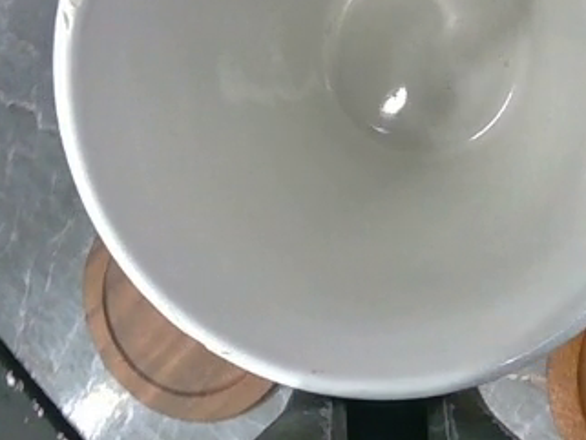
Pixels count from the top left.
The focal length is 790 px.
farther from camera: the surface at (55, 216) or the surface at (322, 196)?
Probably the surface at (55, 216).
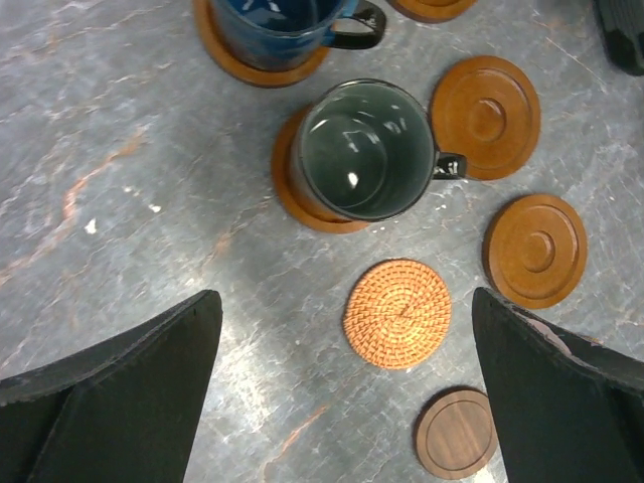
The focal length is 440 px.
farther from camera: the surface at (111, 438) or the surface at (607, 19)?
Probably the surface at (607, 19).
